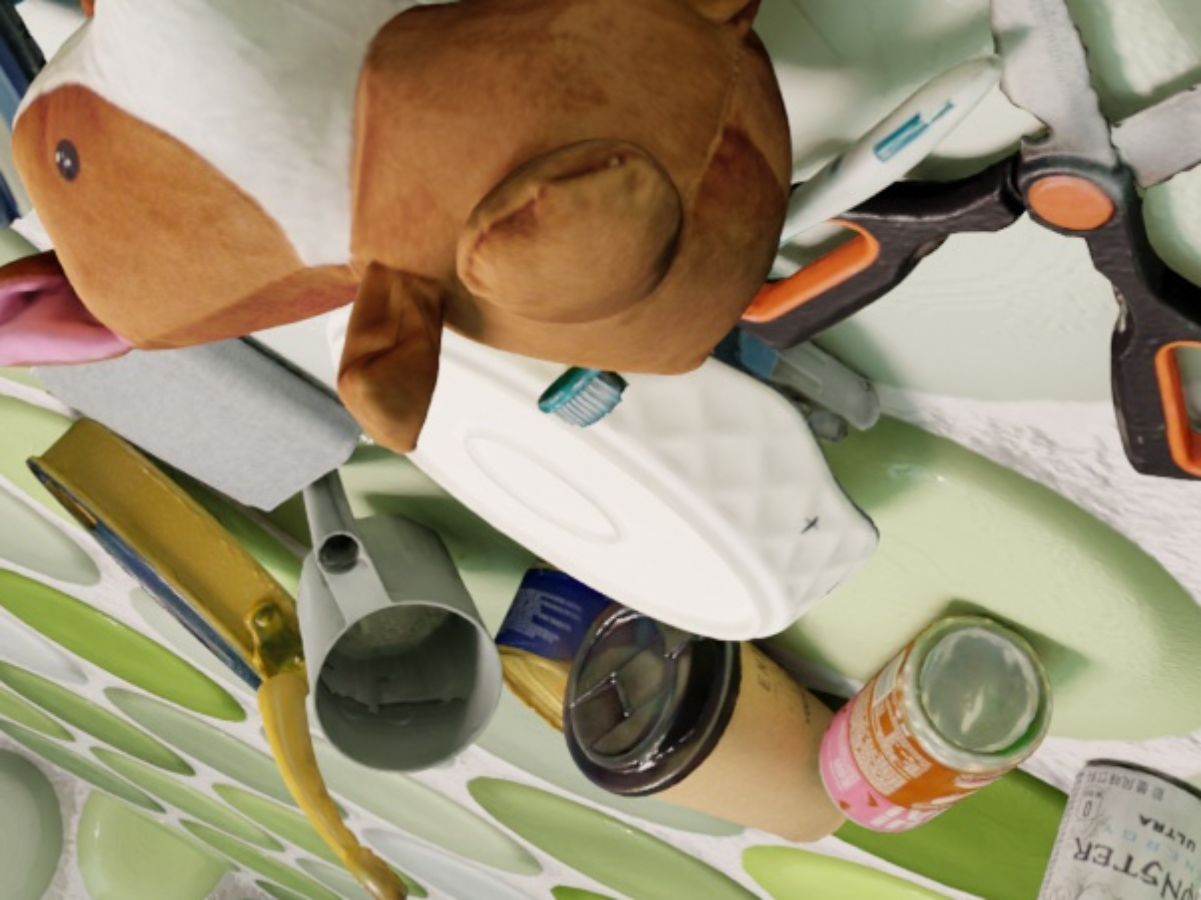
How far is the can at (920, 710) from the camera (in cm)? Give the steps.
Edge pixels: (844, 815), (1027, 642)
Physical size parallel to the image plane: about 10.0 cm
Size in pixels = sqrt((1027 - 844)^2 + (815 - 642)^2) = 252 px
Focal length: about 1830 px
Distance = focal length * physical size / size in pixels = 1830 * 10.0 / 252 = 72.6 cm
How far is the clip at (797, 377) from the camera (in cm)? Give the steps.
Edge pixels: (738, 328), (871, 428)
Physical size parallel to the image plane: about 5.1 cm
Size in pixels = sqrt((871 - 738)^2 + (428 - 328)^2) = 166 px
Distance = focal length * physical size / size in pixels = 1830 * 5.1 / 166 = 56.2 cm
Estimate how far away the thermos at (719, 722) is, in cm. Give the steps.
Edge pixels: (561, 725), (838, 808)
Physical size parallel to the image plane: about 12.7 cm
Size in pixels = sqrt((838 - 561)^2 + (808 - 725)^2) = 289 px
Distance = focal length * physical size / size in pixels = 1830 * 12.7 / 289 = 80.4 cm
